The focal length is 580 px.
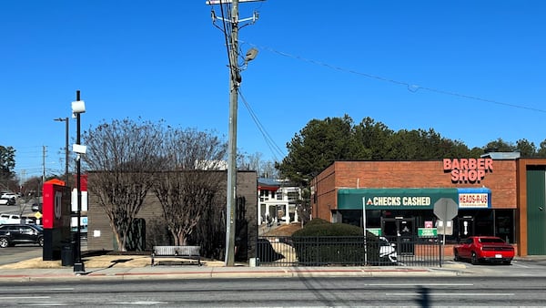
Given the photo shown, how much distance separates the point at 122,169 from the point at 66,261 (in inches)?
251

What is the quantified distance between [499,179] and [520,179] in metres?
1.32

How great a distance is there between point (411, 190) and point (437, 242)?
1415 centimetres

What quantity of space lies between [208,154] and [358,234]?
8.70 m

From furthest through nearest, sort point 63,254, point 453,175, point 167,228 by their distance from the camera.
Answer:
1. point 453,175
2. point 167,228
3. point 63,254

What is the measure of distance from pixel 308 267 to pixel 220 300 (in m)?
9.19

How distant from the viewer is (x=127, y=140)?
1126 inches

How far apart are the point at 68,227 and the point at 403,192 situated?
20853mm

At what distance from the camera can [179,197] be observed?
27.5m

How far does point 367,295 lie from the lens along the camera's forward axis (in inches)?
553

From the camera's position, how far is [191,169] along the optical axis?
2752cm

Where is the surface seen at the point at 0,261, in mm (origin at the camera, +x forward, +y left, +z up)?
(27172, 12823, -5073)

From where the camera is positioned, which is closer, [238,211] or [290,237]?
[290,237]

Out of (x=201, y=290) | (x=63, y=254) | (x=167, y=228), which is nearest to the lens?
(x=201, y=290)

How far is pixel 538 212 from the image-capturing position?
3772cm

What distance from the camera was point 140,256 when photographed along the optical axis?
1043 inches

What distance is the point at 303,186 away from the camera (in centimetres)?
7269

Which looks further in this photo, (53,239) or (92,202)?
(92,202)

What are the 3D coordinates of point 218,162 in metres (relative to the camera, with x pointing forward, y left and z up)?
(28.70, 2.69, -0.43)

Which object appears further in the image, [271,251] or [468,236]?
[468,236]

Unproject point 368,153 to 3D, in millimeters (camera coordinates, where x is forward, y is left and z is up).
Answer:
(66938, -11022, 53)

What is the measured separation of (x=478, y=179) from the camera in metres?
37.8

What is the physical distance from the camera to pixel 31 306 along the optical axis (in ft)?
40.7
